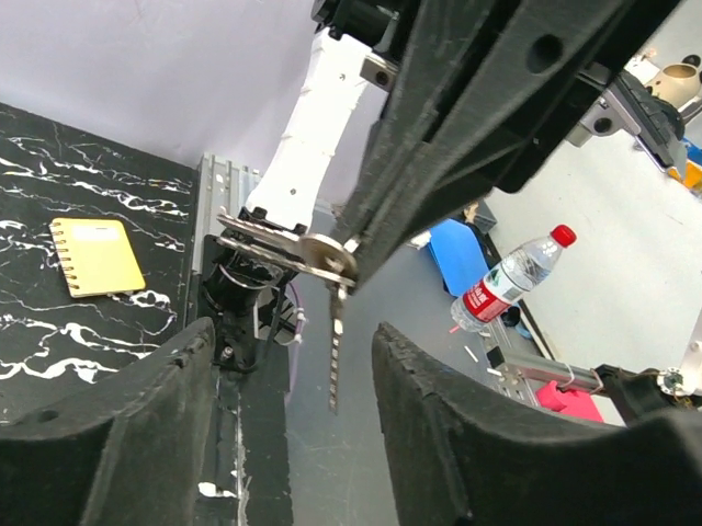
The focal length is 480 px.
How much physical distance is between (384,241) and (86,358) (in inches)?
16.07

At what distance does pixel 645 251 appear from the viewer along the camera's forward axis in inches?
89.34

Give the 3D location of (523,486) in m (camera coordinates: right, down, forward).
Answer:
(0.019, 0.025, 0.054)

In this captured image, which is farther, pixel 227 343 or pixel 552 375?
pixel 552 375

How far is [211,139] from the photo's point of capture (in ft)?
2.400

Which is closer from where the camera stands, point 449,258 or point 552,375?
point 552,375

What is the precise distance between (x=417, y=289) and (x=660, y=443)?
2.639 feet

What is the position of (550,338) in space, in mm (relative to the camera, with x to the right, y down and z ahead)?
(1017, 389, 2556)

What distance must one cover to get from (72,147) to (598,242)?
8.004ft

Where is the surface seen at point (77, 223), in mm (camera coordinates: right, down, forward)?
(-314, -46, 513)

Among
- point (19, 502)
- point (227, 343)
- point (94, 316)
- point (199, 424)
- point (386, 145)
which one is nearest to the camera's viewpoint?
point (19, 502)

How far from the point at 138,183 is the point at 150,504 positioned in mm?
631

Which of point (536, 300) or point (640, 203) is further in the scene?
point (536, 300)

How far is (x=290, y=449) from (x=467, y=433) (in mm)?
469

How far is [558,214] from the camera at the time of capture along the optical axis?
2.686m

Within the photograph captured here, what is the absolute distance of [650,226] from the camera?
2279 millimetres

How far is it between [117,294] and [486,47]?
1.566ft

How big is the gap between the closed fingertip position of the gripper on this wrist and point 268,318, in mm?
452

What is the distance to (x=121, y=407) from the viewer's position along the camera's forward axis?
73mm

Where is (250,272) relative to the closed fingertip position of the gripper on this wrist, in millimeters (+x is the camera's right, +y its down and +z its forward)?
(-90, -9, 353)

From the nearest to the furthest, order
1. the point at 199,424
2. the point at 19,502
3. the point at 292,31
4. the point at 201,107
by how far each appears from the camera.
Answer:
1. the point at 19,502
2. the point at 199,424
3. the point at 292,31
4. the point at 201,107

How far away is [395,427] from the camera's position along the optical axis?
0.105m

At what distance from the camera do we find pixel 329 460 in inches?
20.07

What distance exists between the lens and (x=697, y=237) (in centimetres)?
211.1

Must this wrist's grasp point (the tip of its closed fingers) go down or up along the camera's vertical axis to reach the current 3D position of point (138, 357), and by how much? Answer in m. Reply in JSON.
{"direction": "down", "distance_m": 0.078}

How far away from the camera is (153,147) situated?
2.288ft

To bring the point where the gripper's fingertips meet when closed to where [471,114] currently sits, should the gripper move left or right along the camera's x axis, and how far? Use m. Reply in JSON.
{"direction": "right", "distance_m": 0.050}
